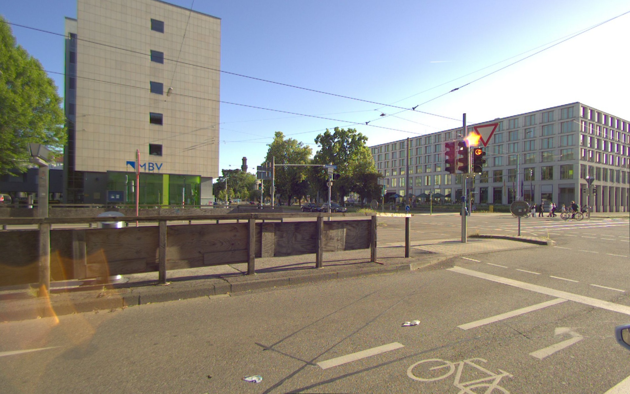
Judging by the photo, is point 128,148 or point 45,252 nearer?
point 45,252

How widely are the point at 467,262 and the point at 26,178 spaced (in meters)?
71.7

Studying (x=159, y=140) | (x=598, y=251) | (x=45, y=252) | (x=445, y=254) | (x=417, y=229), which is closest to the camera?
(x=45, y=252)

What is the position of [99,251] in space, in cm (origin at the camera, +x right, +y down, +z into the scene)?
(-316, 73, 469)

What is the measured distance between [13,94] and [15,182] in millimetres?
44434

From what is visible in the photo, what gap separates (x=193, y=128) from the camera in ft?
124

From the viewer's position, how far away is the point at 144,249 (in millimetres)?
4973

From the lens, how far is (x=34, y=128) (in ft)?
79.4

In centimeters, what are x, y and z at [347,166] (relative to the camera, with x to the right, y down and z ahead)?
(570, -593, 6064)

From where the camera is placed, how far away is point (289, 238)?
20.3 ft

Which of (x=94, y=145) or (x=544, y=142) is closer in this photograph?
(x=94, y=145)

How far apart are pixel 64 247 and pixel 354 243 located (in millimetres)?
5049

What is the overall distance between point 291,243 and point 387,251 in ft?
11.5

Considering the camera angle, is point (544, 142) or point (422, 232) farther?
point (544, 142)

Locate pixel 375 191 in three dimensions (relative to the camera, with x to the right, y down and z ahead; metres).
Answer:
(10.65, -1.31, 59.42)

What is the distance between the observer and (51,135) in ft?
96.9

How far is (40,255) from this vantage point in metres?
4.30

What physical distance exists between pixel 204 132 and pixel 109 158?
10.1 meters

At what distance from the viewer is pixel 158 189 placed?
3650cm

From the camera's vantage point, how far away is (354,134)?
216 ft

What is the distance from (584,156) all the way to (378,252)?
88070 mm

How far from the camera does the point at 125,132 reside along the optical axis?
34.3m

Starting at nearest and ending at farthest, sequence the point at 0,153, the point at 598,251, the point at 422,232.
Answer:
the point at 598,251 < the point at 422,232 < the point at 0,153
